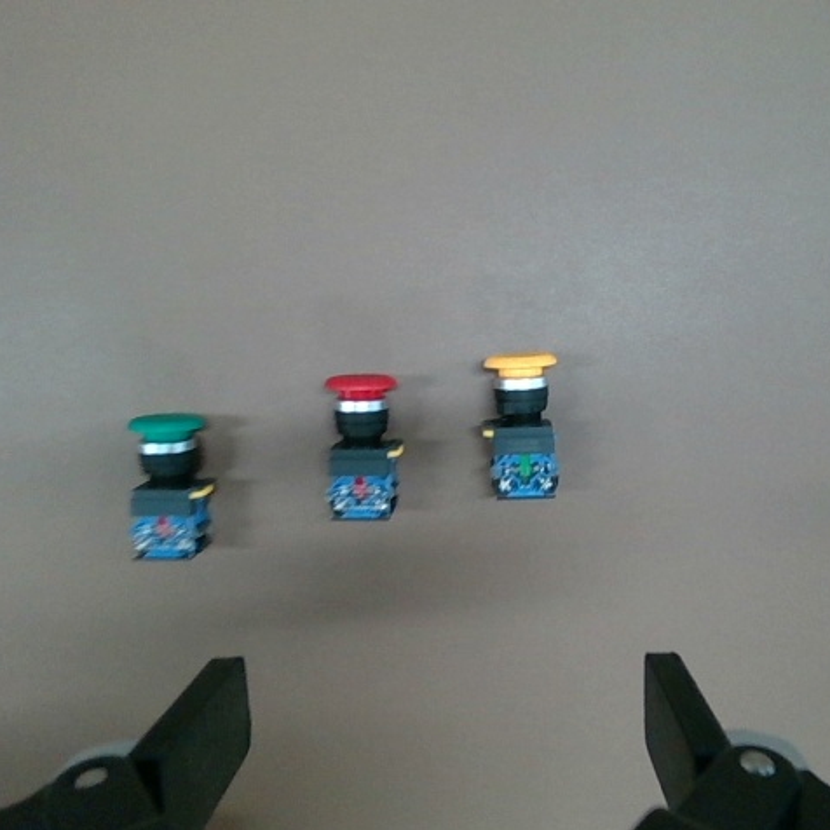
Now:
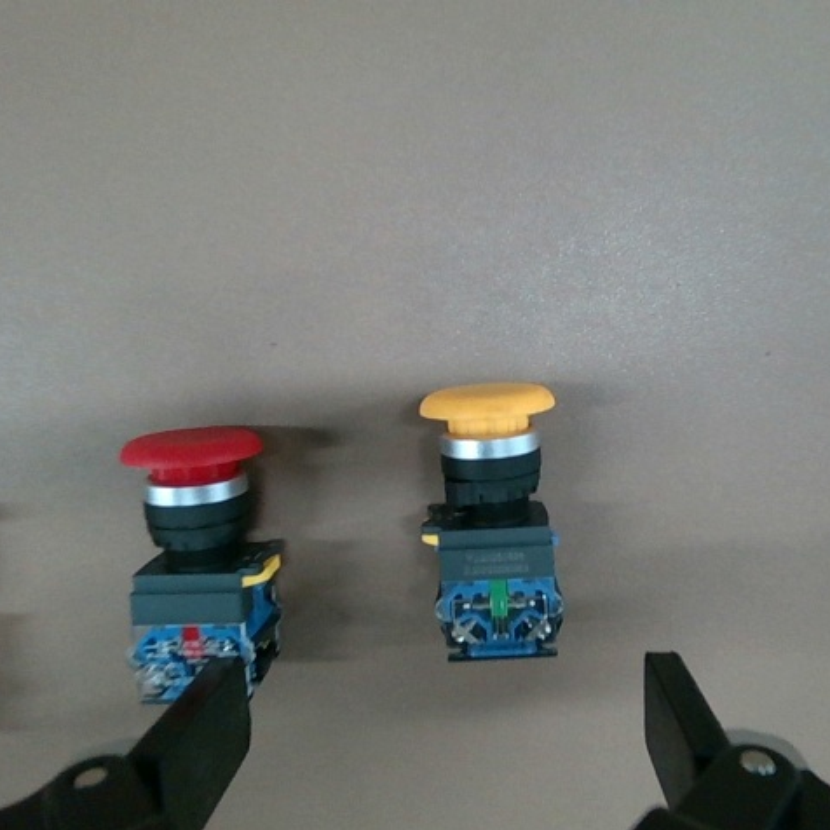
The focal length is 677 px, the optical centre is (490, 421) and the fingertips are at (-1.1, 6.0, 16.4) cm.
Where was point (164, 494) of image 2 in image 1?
[346, 405]
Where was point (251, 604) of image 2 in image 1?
[389, 469]
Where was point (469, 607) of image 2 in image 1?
[509, 470]
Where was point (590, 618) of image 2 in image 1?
[575, 488]
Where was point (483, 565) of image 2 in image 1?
[517, 446]
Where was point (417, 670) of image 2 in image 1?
[477, 511]
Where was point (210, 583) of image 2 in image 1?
[370, 454]
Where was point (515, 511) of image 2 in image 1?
[534, 419]
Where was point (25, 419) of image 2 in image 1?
[257, 370]
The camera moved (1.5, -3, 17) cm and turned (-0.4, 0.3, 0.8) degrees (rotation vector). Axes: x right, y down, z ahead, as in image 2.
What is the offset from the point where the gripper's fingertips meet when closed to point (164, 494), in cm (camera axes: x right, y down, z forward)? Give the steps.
Same point in image 1: (346, 405)
Lens distortion: small
With the camera's turn undone = (346, 405) rotated by (0.4, -0.3, -0.8) degrees = (342, 402)
Shift in x = 342 - 164 = 178 px
Pixels from centre = 342 - 490 = -148 px
Depth = (focal length × move right - pixels from centre × move ahead) / shift = (677 × 1.5 - (-148) × 17) / 178 = (1015.5 - (-2516)) / 178 = 3531.5 / 178 = 19.8 cm
Right of the camera = (x - centre x) × depth / focal length = (164 - 490) × 19.8 / 677 = -9.5 cm
Down from the camera = (y - centre y) × depth / focal length = (494 - 421) × 19.8 / 677 = 2.1 cm
From the fingertips = (right, down, depth) - fingertips = (-9.5, 2.1, 19.8) - (-1.1, 6.0, 16.4) = (-8.4, -3.9, 3.4) cm
Is that point where the fingertips would close? no
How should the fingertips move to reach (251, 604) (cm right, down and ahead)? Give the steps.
Same point in image 1: (389, 469)
Lens distortion: small
With the camera's turn undone = (389, 469) rotated by (0.4, -0.3, -0.8) degrees = (386, 466)
Shift in y = 466 - 604 = -138 px
Pixels from centre = 466 - 421 = 45 px
Depth = (focal length × move down - pixels from centre × move ahead) / shift = (677 × (-3) - 45 × 17) / (-138) = (-2031 - 765) / (-138) = -2796 / (-138) = 20.3 cm
Right of the camera = (x - centre x) × depth / focal length = (251 - 490) × 20.3 / 677 = -7.2 cm
Down from the camera = (y - centre y) × depth / focal length = (604 - 421) × 20.3 / 677 = 5.5 cm
From the fingertips = (right, down, depth) - fingertips = (-7.2, 5.5, 20.3) - (-1.1, 6.0, 16.4) = (-6.1, -0.5, 3.9) cm
Is that point where the fingertips would close? no
